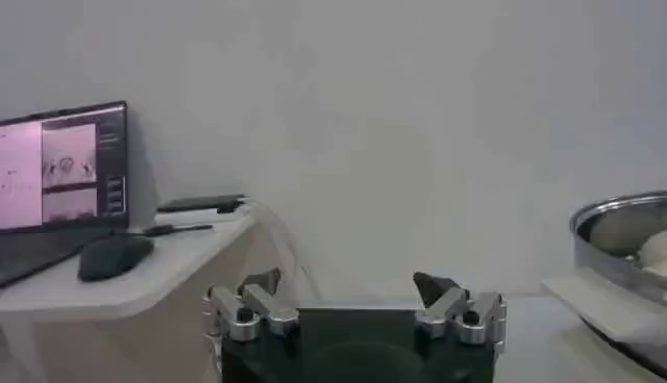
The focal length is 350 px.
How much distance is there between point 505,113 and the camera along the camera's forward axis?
0.575 meters

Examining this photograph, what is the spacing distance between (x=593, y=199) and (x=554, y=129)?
13.7 centimetres

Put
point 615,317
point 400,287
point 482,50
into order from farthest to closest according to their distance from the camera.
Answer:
point 400,287 > point 482,50 > point 615,317

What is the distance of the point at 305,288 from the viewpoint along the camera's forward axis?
68.6 centimetres

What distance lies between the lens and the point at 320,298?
684 mm

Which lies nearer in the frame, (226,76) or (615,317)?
(615,317)

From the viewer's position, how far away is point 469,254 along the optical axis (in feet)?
2.043

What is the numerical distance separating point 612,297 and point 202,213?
0.571 metres

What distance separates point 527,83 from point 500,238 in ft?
0.873

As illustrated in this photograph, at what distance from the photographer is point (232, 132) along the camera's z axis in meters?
0.669

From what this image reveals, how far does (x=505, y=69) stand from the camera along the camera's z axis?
564 mm

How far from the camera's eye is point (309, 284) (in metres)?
0.684

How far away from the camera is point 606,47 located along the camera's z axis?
52.8cm

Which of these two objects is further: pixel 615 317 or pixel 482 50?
pixel 482 50

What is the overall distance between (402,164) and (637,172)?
1.220 ft

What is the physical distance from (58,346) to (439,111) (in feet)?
3.280

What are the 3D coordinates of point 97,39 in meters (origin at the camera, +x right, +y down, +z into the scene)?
(-0.483, -0.321, 0.695)

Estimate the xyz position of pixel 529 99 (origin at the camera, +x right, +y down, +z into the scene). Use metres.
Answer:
(0.323, -0.160, 0.564)

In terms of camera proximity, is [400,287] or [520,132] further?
[400,287]

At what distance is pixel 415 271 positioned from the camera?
0.644m

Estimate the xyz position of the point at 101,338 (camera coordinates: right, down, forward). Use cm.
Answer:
(-53.8, 33.0, 78.8)

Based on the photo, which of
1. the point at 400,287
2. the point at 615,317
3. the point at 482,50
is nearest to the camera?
the point at 615,317

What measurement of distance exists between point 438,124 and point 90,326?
2.885 ft
